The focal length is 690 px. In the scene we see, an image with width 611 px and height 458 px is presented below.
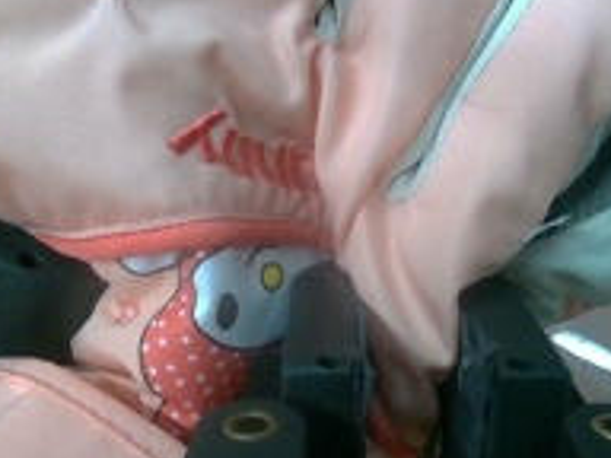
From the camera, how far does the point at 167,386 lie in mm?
93

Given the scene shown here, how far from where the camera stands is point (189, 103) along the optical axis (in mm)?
92

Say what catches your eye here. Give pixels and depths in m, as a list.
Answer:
- glove [179,84]: 0.091 m

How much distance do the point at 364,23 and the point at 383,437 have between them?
0.05 meters

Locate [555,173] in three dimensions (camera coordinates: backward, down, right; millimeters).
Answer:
(-86, -7, 31)

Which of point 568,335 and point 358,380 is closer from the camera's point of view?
point 358,380

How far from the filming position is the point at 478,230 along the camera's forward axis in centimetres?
8.8

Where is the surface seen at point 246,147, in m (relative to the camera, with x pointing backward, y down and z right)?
(-0.096, -0.011, -0.008)

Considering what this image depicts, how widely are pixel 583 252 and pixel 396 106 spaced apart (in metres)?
0.03

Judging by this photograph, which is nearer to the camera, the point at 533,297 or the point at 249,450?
the point at 249,450

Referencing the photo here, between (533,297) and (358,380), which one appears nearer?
(358,380)

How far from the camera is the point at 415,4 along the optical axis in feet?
0.28

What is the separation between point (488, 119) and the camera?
0.09 metres

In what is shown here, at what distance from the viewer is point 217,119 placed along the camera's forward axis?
94 mm

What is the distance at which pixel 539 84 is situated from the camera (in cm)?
8.3

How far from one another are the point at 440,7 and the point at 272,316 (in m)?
0.05

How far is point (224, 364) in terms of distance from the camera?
9.5 centimetres

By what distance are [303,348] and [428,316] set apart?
0.02 m
